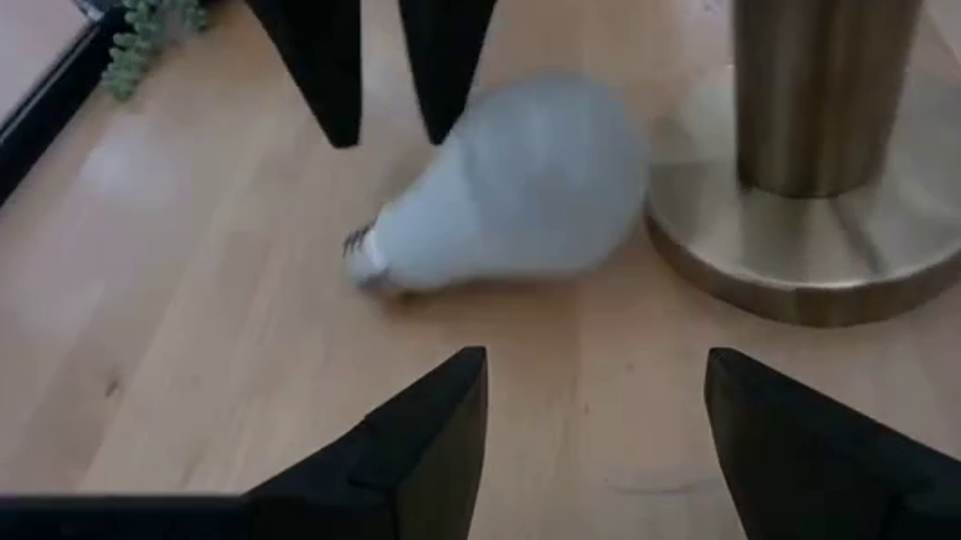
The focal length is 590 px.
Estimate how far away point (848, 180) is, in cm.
15.2
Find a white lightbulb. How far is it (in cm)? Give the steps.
Position in the image: (499, 186)
Edges: (485, 88), (504, 278)
Span in pixels = √((504 − 485)² + (278 − 88)²) = 191 px
True span ≈ 5.6 cm
Distance = focal length × true span ÷ span in pixels = 590 × 5.6 ÷ 191 = 17.3 cm
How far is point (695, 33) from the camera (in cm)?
24.1
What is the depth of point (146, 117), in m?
0.34
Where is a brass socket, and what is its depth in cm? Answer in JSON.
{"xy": [825, 67], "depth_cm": 12.5}
